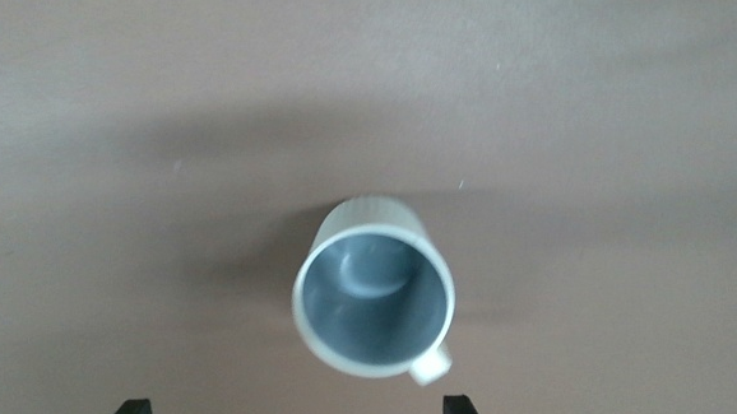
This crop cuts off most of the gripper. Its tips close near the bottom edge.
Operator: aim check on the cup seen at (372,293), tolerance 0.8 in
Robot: No.
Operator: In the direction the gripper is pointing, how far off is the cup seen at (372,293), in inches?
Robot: 7.2 in.
